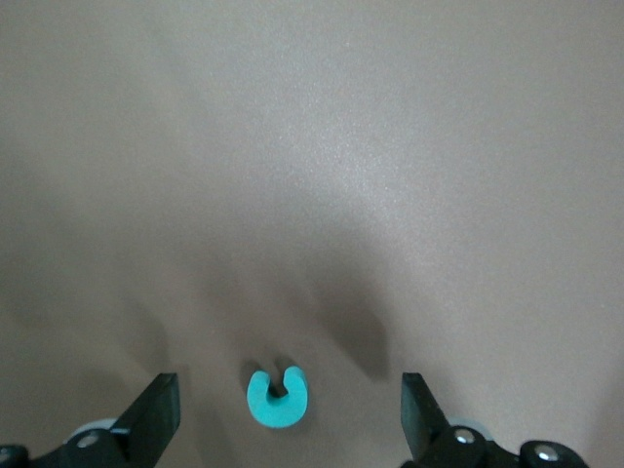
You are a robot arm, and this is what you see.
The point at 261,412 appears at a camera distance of 154 millimetres.
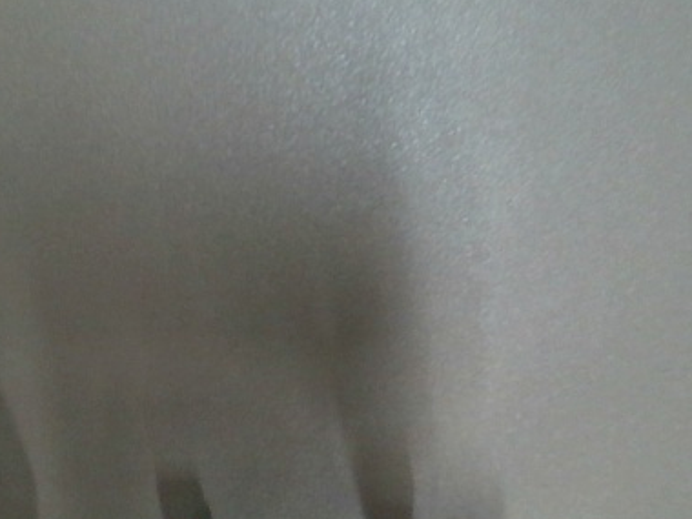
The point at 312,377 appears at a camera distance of 147 millimetres.
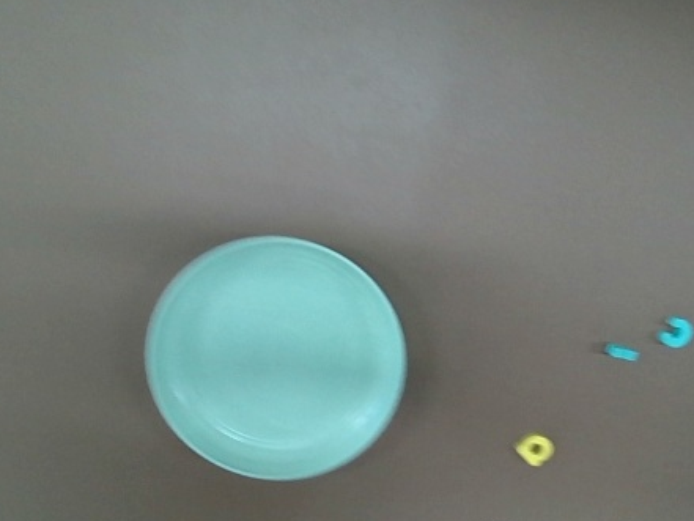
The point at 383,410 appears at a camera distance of 477 millimetres.
